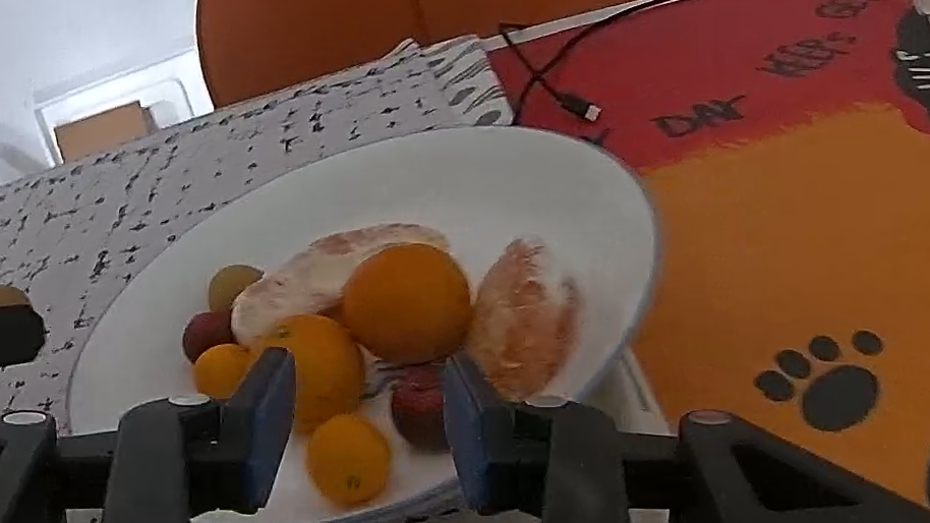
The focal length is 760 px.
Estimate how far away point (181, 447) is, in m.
0.084
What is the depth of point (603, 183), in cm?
25.2
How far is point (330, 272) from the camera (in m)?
0.281
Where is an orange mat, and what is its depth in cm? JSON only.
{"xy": [852, 247], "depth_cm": 24.6}
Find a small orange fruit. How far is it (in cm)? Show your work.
Pixel: (348, 458)
Edges: (317, 491), (380, 432)
Apparent size = √((380 − 317)² + (491 − 432)²) = 86 px
Physical size ≈ 2.3 cm
Depth = focal length × physical size ÷ apparent size = 760 × 2.3 ÷ 86 = 20.3 cm
